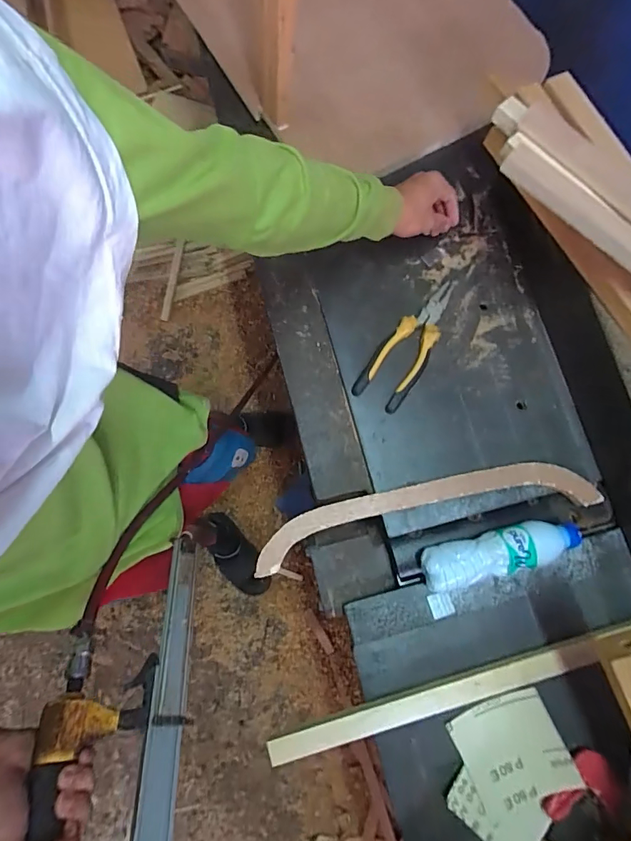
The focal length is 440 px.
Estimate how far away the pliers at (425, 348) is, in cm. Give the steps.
Edge pixels: (453, 280), (353, 395)
True size parallel to the image plane ≈ 21.0 cm
Size in the image = √((453 - 353)² + (395 - 280)²) = 152 px
Depth = focal length · true size / size in the image = 440 · 21.0 / 152 = 60.8 cm
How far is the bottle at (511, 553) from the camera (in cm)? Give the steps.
Edge pixels: (422, 573), (581, 532)
True size parallel to the image plane ≈ 20.2 cm
Size in the image = √((581 - 422)² + (573 - 532)²) = 164 px
Depth = focal length · true size / size in the image = 440 · 20.2 / 164 = 54.2 cm
